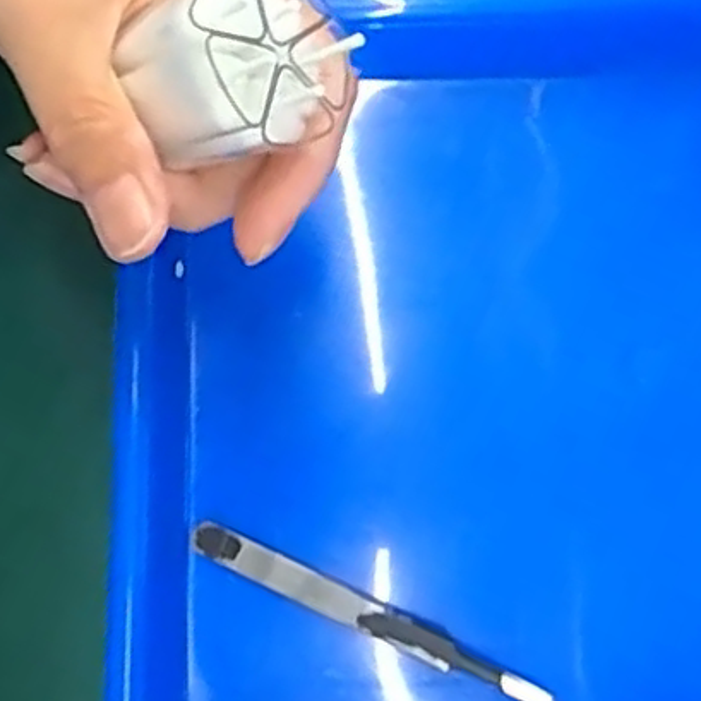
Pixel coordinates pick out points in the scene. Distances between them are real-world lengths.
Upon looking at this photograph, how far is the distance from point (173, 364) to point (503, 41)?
157 mm

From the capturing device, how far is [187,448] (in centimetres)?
30.6

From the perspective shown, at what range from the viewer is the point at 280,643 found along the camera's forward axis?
0.301 m

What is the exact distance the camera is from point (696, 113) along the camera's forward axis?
32.4cm

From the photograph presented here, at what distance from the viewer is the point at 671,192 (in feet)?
1.092

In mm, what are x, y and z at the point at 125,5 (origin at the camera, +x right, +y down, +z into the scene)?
(-52, -79, 212)

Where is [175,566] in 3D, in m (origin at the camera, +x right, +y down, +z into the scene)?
(-0.055, 0.067, 0.300)

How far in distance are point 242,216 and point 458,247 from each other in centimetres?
15.3

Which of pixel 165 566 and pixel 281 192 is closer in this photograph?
pixel 281 192

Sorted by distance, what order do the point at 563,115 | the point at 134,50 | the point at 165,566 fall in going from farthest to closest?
the point at 563,115 → the point at 165,566 → the point at 134,50

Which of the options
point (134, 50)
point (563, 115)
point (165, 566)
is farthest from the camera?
point (563, 115)

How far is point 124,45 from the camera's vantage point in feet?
0.682

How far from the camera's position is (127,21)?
210mm

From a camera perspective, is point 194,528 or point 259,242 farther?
point 194,528

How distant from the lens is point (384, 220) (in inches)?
14.04

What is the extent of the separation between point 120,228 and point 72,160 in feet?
0.061

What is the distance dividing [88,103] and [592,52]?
0.630 ft

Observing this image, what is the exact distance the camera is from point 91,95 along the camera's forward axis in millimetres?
202

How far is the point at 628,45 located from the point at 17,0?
20.9 cm

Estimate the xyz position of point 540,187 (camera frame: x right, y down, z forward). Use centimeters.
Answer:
(6.9, -5.9, 34.2)

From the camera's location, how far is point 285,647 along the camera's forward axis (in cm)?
30.1

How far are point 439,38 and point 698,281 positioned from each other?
0.413ft

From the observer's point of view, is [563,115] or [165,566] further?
[563,115]
